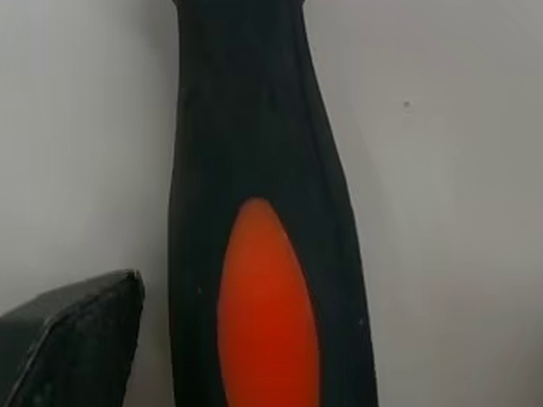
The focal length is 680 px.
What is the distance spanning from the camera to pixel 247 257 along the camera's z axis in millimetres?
88

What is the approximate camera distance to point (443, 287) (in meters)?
0.105

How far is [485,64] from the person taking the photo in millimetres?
112

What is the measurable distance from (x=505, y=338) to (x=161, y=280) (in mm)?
55

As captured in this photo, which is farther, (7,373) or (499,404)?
(499,404)

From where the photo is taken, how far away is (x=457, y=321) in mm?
103

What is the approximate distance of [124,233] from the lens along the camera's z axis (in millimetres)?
112

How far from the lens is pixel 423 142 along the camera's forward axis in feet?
0.362

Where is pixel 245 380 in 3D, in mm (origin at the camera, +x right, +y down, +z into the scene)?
(-3, 22, 85)

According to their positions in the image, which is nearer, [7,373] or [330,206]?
[7,373]

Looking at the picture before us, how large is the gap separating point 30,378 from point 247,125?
0.142ft

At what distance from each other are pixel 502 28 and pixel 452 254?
0.040 meters

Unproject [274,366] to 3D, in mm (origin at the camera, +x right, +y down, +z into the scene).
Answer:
(0, 21, 85)

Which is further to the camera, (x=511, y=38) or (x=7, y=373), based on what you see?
(x=511, y=38)

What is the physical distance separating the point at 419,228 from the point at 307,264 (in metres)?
0.027

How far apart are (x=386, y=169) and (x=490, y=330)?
3.1 centimetres

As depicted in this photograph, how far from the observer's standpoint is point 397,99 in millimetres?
113

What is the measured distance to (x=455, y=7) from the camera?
115 millimetres

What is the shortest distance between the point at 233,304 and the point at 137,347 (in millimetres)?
27

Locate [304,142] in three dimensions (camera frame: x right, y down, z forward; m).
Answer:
(0.005, -0.008, 0.094)

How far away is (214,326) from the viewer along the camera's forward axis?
88 millimetres
